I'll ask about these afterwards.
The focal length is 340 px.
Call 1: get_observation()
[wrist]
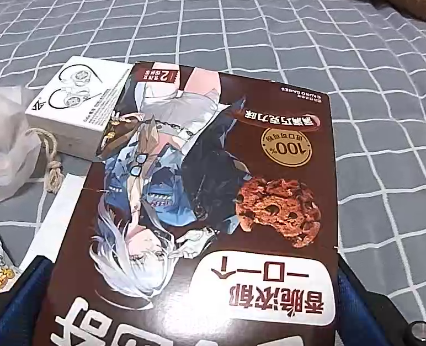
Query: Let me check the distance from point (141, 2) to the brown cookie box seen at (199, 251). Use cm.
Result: about 42.1 centimeters
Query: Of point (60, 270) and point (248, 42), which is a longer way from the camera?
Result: point (248, 42)
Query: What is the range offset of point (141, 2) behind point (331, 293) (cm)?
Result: about 32.5 centimeters
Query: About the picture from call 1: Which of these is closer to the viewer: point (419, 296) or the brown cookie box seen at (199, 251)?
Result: the brown cookie box seen at (199, 251)
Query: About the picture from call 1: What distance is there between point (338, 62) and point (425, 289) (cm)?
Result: about 23.9 centimeters
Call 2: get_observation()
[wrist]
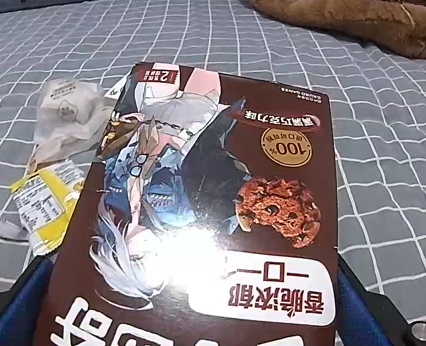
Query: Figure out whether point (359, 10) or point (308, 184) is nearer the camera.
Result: point (308, 184)
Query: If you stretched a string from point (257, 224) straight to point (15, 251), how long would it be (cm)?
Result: about 23.9 centimeters
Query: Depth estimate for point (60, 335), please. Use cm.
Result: about 8.7 centimeters
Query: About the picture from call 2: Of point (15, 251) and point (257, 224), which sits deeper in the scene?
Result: point (15, 251)
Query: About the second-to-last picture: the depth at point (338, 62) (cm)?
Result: about 32.6 centimeters
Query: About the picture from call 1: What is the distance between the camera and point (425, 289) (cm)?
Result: about 18.2 centimeters
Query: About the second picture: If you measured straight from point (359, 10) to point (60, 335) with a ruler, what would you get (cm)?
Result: about 66.8 centimeters
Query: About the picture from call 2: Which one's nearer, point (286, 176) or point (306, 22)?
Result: point (286, 176)
